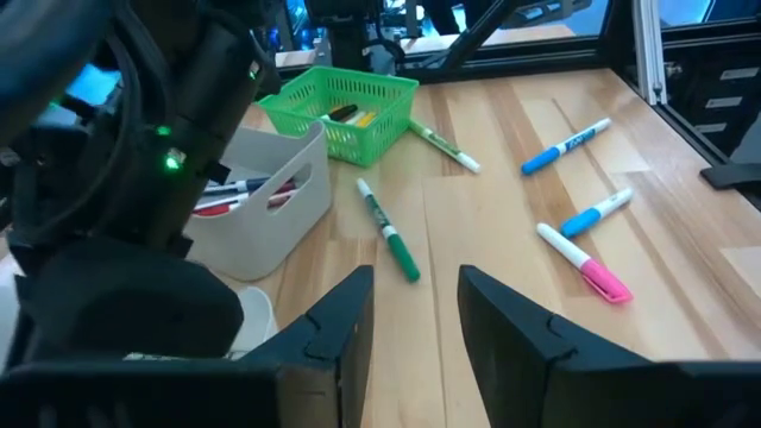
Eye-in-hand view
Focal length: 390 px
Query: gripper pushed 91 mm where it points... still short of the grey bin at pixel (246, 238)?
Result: yes
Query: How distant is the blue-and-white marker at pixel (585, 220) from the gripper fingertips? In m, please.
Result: I estimate 0.26 m.
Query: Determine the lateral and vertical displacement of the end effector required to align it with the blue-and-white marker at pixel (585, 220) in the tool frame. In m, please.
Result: The alignment correction needed for the blue-and-white marker at pixel (585, 220) in the tool frame is 0.16 m to the right and 0.05 m down.
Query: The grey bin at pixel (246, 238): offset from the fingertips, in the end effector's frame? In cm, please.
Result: In the end effector's frame, the offset from the fingertips to the grey bin at pixel (246, 238) is 11 cm to the left, 5 cm down and 16 cm forward.
